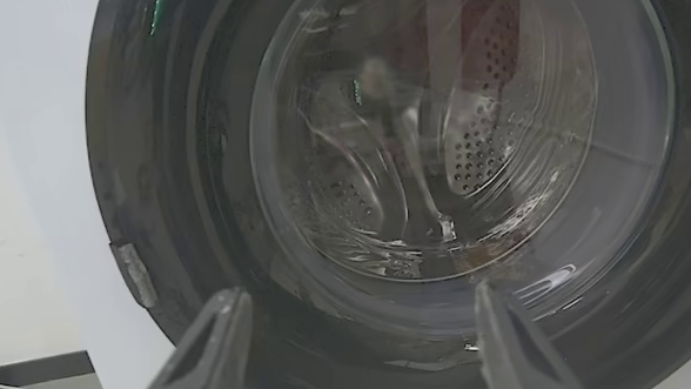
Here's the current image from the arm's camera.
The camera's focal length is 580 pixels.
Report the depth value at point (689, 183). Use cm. 41 centimetres.
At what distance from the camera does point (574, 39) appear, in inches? 17 inches.
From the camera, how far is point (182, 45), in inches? 14 inches.
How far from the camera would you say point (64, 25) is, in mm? 374 millimetres.
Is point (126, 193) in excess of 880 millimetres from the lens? No.
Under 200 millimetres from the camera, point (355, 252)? No.
